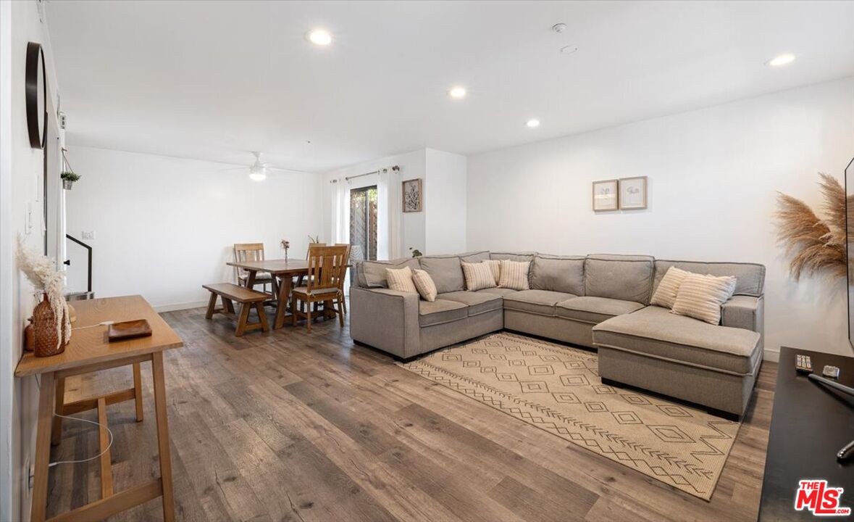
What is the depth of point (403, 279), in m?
3.76
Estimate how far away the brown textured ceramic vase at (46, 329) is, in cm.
128.4
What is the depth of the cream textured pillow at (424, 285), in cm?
383.9
